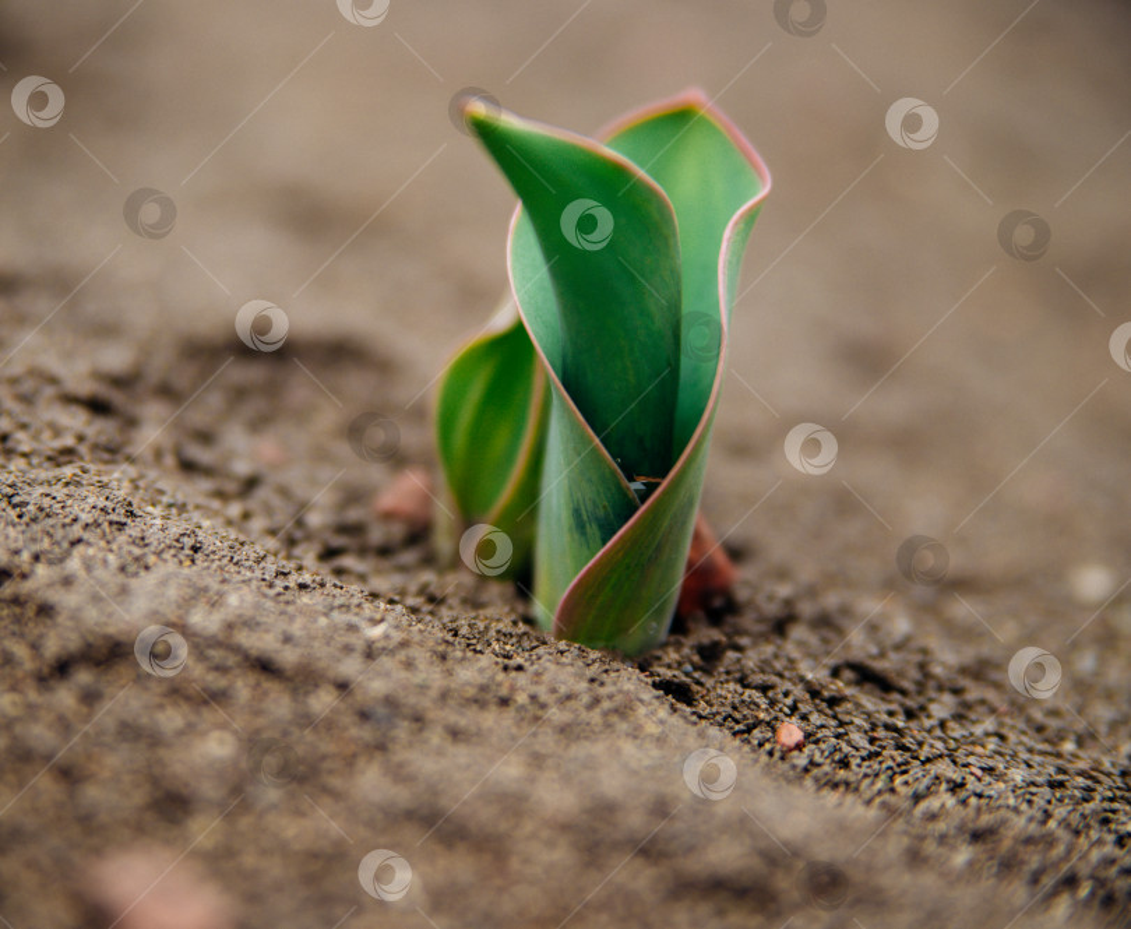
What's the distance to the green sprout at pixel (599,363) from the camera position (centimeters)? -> roughly 17.3 cm
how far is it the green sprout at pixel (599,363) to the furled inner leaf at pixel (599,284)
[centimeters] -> roughly 1.2 cm
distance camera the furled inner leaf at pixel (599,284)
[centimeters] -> roughly 16.7 cm
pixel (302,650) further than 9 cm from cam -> yes
